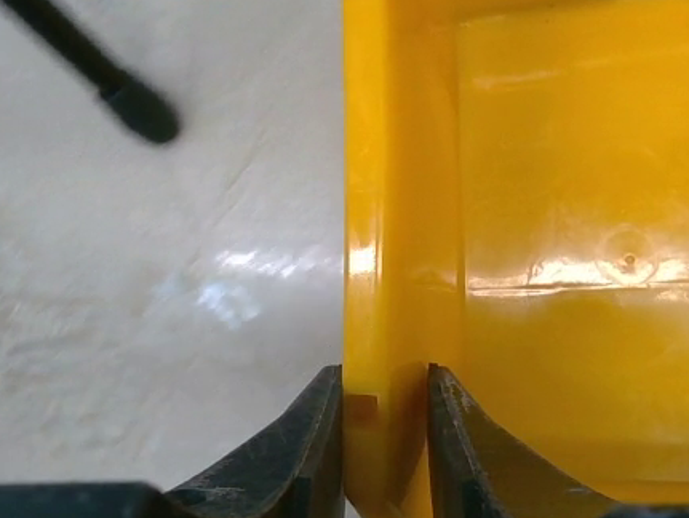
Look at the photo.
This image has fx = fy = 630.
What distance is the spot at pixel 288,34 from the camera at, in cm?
22.5 cm

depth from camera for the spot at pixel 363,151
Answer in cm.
13.1 cm

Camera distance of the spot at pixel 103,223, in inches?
9.6 in

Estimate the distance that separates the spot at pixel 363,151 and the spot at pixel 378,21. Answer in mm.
27 mm

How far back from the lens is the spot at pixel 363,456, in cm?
12.1 cm

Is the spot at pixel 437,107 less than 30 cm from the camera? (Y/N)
Y

